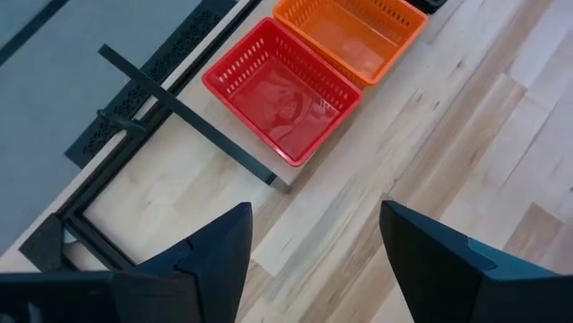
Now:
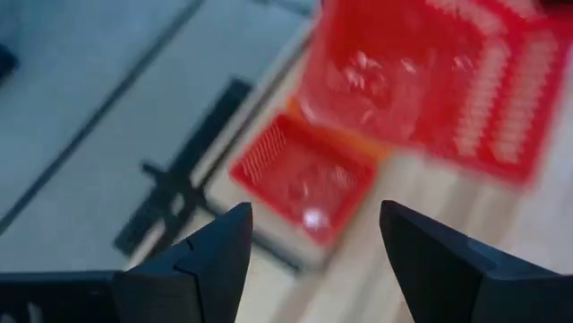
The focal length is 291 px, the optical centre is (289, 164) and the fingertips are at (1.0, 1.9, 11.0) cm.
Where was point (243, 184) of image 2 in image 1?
[217, 94]
